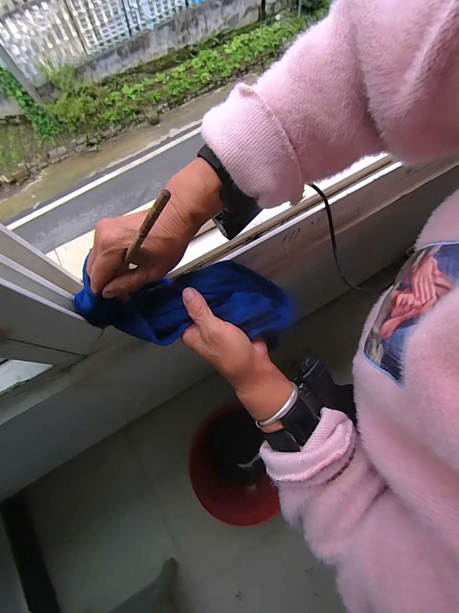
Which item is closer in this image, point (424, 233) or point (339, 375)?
point (424, 233)

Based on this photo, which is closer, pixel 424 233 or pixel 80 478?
pixel 424 233

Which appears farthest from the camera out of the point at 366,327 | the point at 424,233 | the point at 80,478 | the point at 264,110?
the point at 80,478

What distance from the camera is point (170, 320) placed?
295 millimetres

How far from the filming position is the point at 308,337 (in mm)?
1148

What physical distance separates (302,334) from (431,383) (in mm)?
1014

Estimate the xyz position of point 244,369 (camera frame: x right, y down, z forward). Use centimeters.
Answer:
(1.5, 6.2, 27.2)

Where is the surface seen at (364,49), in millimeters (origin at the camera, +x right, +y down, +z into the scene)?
(90, -171, 184)

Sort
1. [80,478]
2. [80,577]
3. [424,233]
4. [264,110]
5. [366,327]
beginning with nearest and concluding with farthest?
[264,110], [424,233], [366,327], [80,577], [80,478]

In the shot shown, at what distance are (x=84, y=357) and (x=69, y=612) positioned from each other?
1.147 metres

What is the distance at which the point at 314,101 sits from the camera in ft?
0.693

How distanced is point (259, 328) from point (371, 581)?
215 millimetres

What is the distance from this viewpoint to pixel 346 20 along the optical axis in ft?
0.618

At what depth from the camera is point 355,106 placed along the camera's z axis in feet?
0.693

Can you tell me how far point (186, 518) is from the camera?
1.038 metres

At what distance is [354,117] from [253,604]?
1362 millimetres

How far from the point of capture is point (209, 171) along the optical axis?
0.247 meters

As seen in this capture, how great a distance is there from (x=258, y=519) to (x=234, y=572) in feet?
1.497

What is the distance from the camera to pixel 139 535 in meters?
1.006

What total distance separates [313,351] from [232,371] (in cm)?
93.8

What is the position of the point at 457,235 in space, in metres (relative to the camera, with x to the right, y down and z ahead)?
(0.169, -0.052, 0.205)

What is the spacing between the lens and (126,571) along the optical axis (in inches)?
37.13

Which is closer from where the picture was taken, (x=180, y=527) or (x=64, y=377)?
(x=64, y=377)
